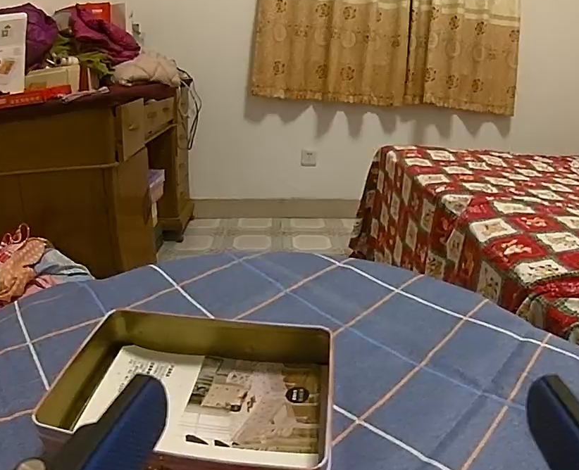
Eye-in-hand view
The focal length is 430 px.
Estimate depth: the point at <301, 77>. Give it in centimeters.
roughly 217.6 cm
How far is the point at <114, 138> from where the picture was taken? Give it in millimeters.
roughly 1167 mm
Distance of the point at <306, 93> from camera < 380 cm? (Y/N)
Y
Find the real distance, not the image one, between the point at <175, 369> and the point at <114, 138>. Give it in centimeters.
roughly 99.4 cm
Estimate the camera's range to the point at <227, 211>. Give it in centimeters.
roughly 248.3 cm
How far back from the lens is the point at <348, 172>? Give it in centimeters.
roughly 245.1 cm
